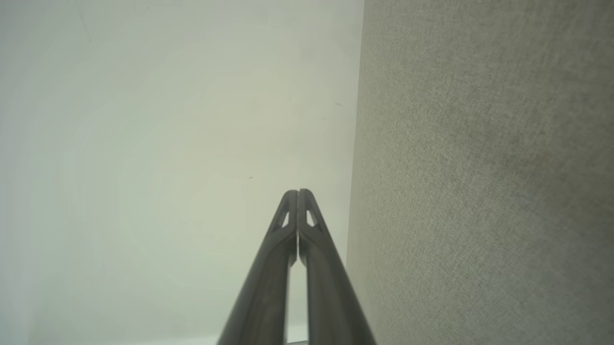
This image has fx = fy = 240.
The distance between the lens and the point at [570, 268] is 105 millimeters.
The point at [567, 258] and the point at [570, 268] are 5 millimeters apart.
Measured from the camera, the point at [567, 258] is 106 millimeters away.
